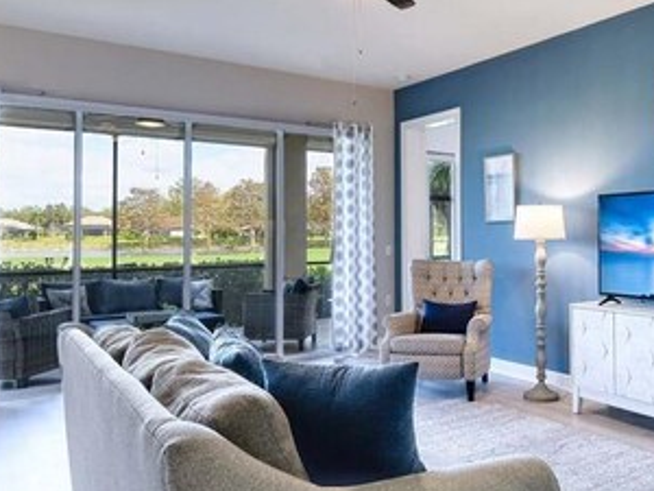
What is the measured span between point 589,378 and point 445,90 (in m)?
3.32

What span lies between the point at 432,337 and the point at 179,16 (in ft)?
9.94

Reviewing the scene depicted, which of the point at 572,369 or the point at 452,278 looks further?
the point at 452,278

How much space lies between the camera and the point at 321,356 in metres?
6.35

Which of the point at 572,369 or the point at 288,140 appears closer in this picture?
the point at 572,369

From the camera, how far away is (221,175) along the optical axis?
6182 millimetres

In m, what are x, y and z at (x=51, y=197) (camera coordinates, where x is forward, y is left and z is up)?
(5.63, 2.13, 0.40)

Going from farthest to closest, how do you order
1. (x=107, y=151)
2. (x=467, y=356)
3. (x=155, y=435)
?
(x=107, y=151)
(x=467, y=356)
(x=155, y=435)

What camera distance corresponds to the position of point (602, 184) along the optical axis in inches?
175

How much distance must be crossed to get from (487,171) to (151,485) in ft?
15.4

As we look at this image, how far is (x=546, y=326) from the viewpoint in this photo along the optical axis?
4986 millimetres

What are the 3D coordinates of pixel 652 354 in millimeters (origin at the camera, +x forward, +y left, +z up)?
(3550, -1981, -674)

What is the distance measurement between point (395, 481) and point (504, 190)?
425 centimetres

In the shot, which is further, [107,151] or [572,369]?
[107,151]

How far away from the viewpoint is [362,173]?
661 cm

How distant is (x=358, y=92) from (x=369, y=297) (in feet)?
7.14

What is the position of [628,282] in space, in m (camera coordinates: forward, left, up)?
(4.00, -2.06, -0.26)

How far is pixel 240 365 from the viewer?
77.1 inches

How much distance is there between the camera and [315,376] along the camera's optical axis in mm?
1801

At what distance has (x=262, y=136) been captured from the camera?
6356 millimetres

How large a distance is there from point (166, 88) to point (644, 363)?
14.9 ft

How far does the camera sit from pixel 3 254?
18.1 ft

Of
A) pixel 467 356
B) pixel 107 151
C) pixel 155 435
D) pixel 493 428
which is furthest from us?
pixel 107 151
